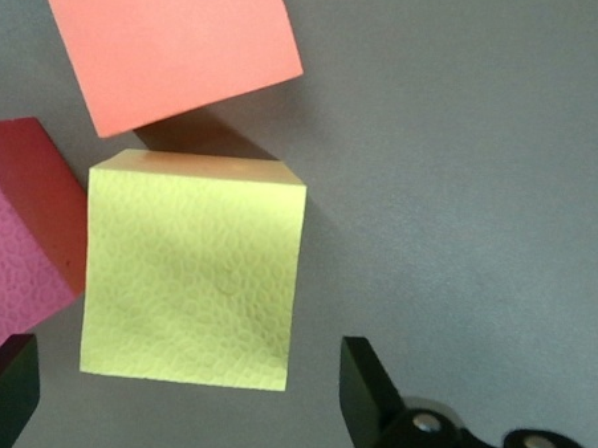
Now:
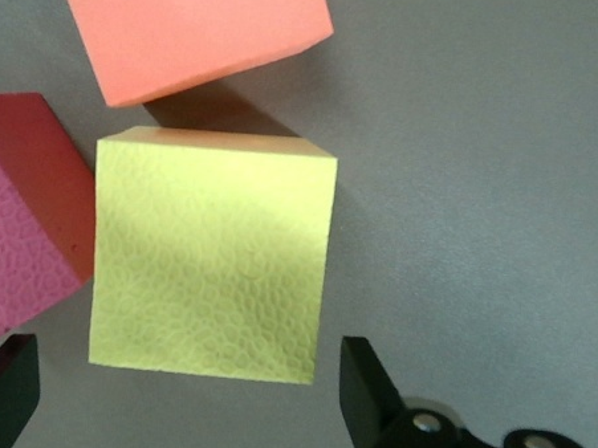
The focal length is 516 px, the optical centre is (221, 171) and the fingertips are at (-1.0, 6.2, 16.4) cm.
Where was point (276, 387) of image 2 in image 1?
[253, 394]
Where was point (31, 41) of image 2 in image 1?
[27, 69]
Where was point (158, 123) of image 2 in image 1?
[146, 147]
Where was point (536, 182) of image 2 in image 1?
[496, 202]
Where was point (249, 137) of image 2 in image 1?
[230, 161]
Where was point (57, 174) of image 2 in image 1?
[53, 195]
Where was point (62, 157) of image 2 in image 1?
[57, 178]
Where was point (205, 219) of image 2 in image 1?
[187, 240]
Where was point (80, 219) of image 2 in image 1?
[73, 237]
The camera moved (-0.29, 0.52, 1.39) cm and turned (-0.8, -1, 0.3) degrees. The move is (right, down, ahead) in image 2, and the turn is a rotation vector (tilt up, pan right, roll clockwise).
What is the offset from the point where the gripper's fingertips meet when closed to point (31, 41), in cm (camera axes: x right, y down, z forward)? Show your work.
Match in image 1: (27, 69)
Lens distortion: small
Without the rotation = (27, 69) rotated by (0.8, 1, -0.3) degrees = (36, 63)
Disparity in y = 63 - 41 = 22 px
Pixels from centre = 63 - 171 = -108 px
Depth = (focal length × move down - pixels from centre × move ahead) / disparity = (516 × 0.52 - (-108) × 1.39) / 22 = (268.32 - (-150.12)) / 22 = 418.44 / 22 = 19.0 cm
Right of the camera = (x - centre x) × depth / focal length = (31 - 221) × 19.0 / 516 = -7.0 cm
Down from the camera = (y - centre y) × depth / focal length = (41 - 171) × 19.0 / 516 = -4.8 cm
From the fingertips = (right, down, depth) - fingertips = (-7.0, -4.8, 19.0) - (-1.0, 6.2, 16.4) = (-6.0, -11.0, 2.6) cm
Would closing now pinch that exact spot? no
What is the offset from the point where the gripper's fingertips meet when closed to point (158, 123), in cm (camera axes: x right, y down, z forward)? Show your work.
Match in image 1: (146, 147)
Lens distortion: small
Without the rotation = (146, 147) rotated by (0.8, 1, -0.3) degrees = (155, 140)
Disparity in y = 140 - 123 = 17 px
Pixels from centre = 140 - 171 = -31 px
Depth = (focal length × move down - pixels from centre × move ahead) / disparity = (516 × 0.52 - (-31) × 1.39) / 17 = (268.32 - (-43.09)) / 17 = 311.41 / 17 = 18.3 cm
Right of the camera = (x - centre x) × depth / focal length = (158 - 221) × 18.3 / 516 = -2.2 cm
Down from the camera = (y - centre y) × depth / focal length = (123 - 171) × 18.3 / 516 = -1.7 cm
From the fingertips = (right, down, depth) - fingertips = (-2.2, -1.7, 18.3) - (-1.0, 6.2, 16.4) = (-1.2, -7.9, 1.9) cm
Would closing now pinch that exact spot? no
